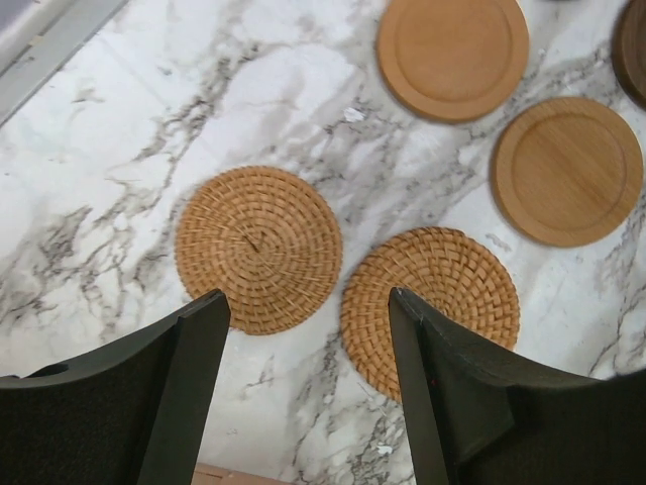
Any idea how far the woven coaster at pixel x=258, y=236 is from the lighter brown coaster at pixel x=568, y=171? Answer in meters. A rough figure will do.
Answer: I'd say 0.19m.
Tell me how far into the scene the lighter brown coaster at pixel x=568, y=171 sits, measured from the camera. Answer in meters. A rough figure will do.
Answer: It's roughly 0.23m from the lens.
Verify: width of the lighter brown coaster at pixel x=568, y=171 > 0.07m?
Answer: Yes
